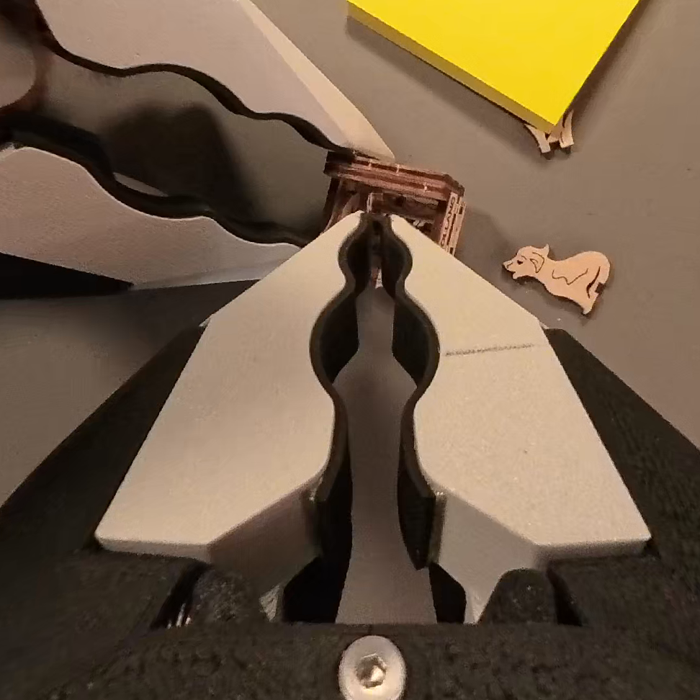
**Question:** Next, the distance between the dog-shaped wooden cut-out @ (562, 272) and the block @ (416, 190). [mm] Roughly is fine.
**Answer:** 56 mm

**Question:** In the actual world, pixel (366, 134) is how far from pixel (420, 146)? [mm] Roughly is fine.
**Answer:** 29 mm

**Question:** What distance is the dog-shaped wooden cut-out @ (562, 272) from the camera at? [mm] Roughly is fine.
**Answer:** 172 mm

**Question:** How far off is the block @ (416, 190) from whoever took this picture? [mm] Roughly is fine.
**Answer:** 149 mm

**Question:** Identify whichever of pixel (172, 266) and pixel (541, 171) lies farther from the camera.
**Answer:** Pixel (541, 171)

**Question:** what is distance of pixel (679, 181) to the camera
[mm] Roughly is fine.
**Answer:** 168 mm

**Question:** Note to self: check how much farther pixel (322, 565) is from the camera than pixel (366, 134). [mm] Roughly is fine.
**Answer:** 35 mm

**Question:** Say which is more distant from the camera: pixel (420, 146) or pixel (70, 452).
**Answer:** Pixel (420, 146)

